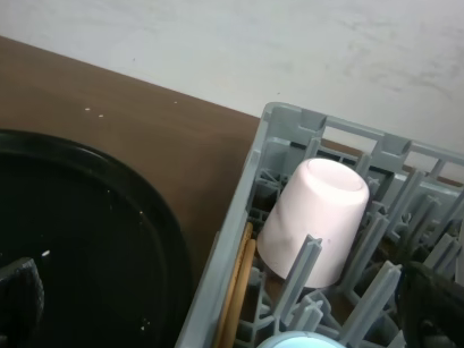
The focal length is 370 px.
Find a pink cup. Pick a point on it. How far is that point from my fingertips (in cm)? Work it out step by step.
Where the fingertips would meet: at (212, 279), depth ≈ 9.5 cm
Pink cup: at (319, 209), depth ≈ 26.8 cm
Forward = object depth − fingertip depth = 26.8 − 9.5 = 17.3 cm
Right of the fingertips ≈ 7.7 cm
Down from the fingertips ≈ 1.2 cm
Total distance = √(forward² + right² + down²) = √(17.3² + 7.7² + 1.2²) = 19.0 cm
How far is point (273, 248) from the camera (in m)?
0.294
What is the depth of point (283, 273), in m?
0.290
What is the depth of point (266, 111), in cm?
39.5
